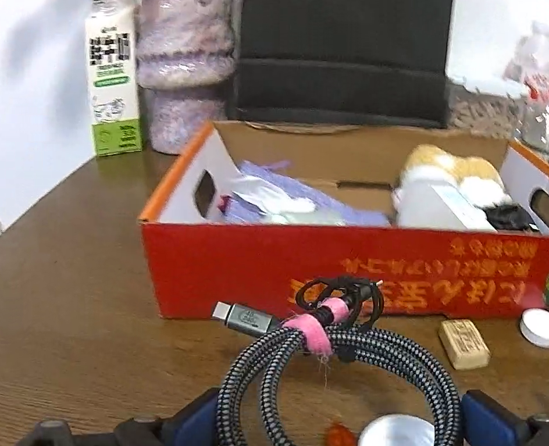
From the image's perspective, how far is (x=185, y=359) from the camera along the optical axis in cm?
24.8

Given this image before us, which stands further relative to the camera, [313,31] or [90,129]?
[90,129]

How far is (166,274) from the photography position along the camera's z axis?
25.9cm

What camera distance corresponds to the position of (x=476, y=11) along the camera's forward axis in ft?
1.771

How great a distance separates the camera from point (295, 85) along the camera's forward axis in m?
0.526

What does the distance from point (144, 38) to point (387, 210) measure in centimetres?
38.0

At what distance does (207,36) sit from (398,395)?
1.544ft

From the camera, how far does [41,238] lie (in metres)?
0.396

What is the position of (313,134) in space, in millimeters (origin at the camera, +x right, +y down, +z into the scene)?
(39, -93, 447)

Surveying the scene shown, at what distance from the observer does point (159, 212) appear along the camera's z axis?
266 mm

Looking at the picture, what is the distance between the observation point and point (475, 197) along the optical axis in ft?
1.042

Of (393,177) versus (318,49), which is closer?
(393,177)

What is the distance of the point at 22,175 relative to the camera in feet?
2.512

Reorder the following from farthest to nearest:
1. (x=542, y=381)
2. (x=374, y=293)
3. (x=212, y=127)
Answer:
(x=212, y=127), (x=542, y=381), (x=374, y=293)

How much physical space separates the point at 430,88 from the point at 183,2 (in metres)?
0.322

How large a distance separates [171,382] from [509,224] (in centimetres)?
26.5

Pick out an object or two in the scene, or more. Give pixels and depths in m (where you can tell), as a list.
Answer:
- red box [245, 273]: 0.255 m
- coiled braided cable [407, 360]

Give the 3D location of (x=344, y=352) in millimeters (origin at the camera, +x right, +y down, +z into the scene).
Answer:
(27, 51, 166)
